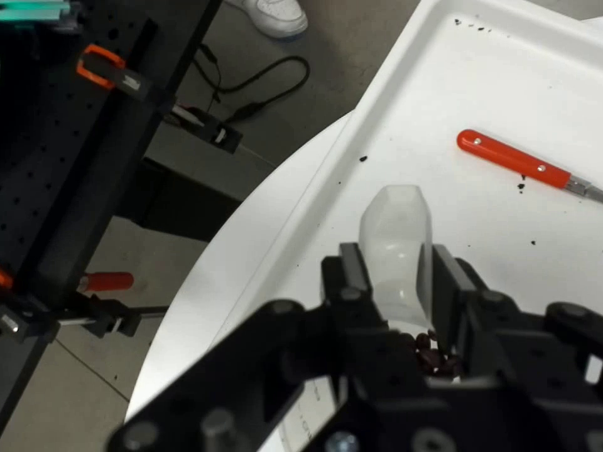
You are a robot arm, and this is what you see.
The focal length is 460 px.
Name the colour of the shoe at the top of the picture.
The shoe is white.
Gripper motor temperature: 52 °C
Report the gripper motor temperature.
52 °C
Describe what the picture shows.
A black robot gripper holds a translucent, pale object over a white tray on a round white table, with a dark perforated surface and clamps off to the left.
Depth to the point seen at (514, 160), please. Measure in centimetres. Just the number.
35.1
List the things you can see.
A black gripper, a translucent pale object, a white tray, a tool with a bright handle, a round white table, clamps, a black cable and a shoe.
